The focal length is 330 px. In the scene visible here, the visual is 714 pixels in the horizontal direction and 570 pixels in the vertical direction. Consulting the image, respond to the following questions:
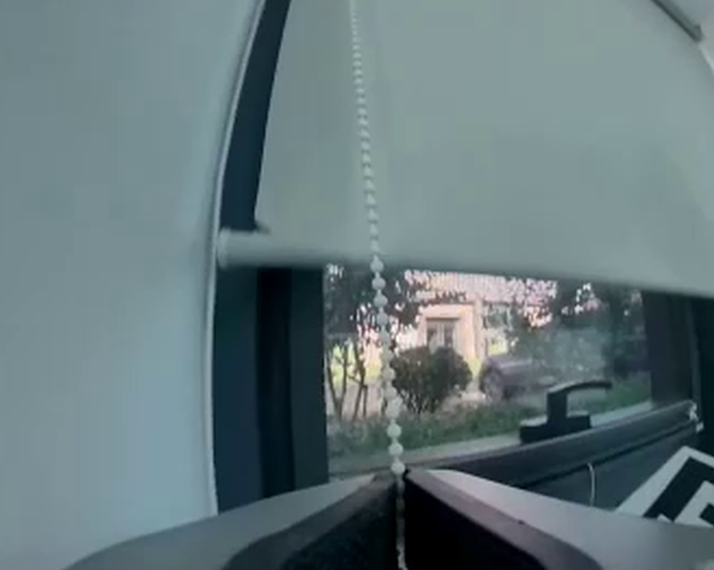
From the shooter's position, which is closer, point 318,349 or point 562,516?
point 562,516

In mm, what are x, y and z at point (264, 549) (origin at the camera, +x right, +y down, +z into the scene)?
(-21, 56, 57)

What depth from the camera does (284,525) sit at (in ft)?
0.220

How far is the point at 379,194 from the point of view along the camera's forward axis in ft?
0.773

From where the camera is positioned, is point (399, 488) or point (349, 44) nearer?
point (399, 488)

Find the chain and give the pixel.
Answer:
[371, 205]

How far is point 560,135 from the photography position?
0.303 m

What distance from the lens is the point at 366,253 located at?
222mm

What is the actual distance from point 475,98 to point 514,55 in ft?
0.392

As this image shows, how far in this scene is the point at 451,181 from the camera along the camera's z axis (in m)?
0.252

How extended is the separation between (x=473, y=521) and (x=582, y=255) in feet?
0.952

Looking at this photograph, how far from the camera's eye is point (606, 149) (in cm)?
32.4

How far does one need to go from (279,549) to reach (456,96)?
1.105 ft

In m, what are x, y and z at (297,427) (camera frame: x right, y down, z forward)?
(-0.052, 0.118, 0.258)

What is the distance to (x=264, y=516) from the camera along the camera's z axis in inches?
2.80

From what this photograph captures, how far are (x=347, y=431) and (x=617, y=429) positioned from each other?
35.7 centimetres

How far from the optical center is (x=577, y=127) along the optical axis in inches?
12.47

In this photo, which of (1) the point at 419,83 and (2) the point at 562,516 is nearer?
(2) the point at 562,516
